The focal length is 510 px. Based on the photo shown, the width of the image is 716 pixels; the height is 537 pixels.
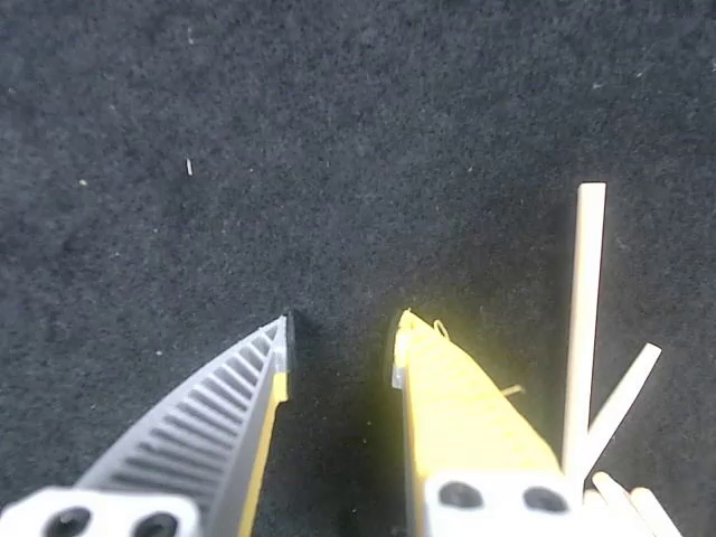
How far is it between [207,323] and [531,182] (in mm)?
94

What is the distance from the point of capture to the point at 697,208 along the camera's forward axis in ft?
0.469

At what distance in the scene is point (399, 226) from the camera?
13.5 centimetres

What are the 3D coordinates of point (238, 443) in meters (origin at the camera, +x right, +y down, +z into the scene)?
(-0.017, 0.028, 0.079)

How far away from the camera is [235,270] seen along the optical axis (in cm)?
13.3

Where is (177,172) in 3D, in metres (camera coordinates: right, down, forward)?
(-0.042, -0.022, 0.128)

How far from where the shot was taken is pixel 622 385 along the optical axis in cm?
14.7

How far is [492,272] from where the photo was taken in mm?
139

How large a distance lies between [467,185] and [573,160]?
0.097 ft

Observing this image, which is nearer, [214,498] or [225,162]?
[214,498]

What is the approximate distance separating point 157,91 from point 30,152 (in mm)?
34

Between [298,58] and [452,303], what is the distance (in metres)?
0.075

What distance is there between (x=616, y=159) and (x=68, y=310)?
0.149 m

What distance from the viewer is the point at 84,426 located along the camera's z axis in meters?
0.134

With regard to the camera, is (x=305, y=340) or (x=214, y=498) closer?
(x=214, y=498)

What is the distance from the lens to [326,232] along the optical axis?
0.133m

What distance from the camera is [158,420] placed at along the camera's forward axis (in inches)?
3.29

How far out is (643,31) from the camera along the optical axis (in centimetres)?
13.5

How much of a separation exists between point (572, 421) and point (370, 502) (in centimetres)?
6.1

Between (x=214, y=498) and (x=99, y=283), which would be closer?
(x=214, y=498)

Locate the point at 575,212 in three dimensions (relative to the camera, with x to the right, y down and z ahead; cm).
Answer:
(6.3, -1.4, 13.9)
